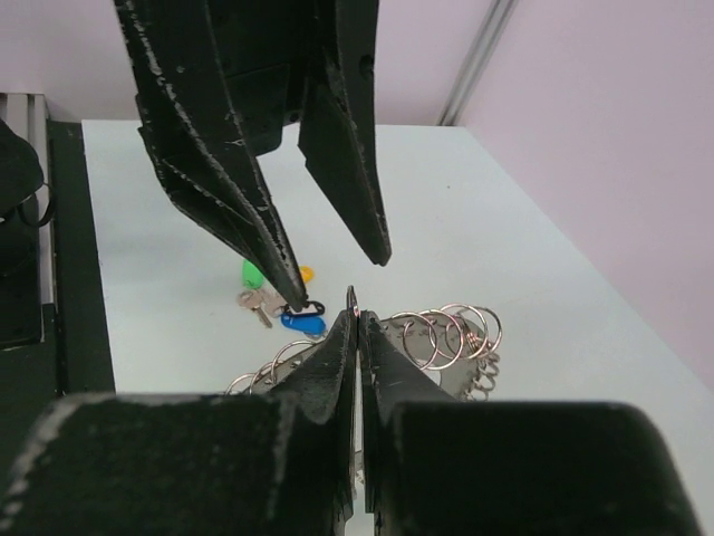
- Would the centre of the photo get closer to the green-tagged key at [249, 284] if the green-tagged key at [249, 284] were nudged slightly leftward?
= no
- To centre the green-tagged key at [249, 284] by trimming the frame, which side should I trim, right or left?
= right
